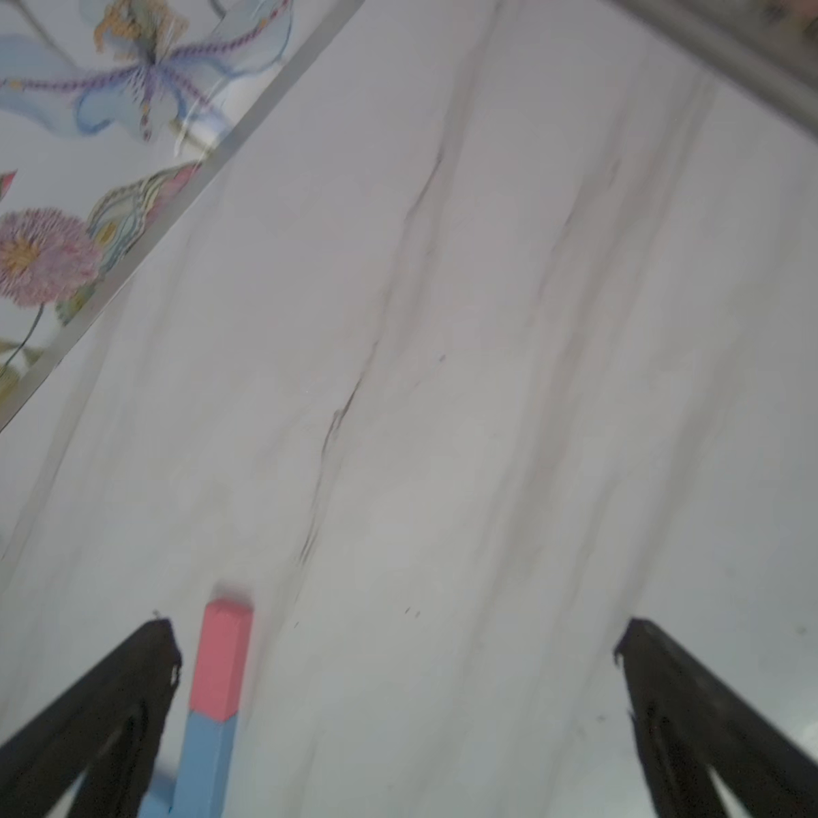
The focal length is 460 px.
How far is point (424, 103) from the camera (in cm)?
32.2
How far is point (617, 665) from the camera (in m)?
0.233
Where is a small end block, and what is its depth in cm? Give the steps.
Location: (225, 632)
Opposite edges: (196, 656), (245, 664)
Apparent size = √((245 - 196)² + (664 - 656)²) = 50 px
Actual size ≈ 3.4 cm
Distance = focal length × actual size / apparent size = 460 × 3.4 / 50 = 31.3 cm
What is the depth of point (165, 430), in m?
0.356
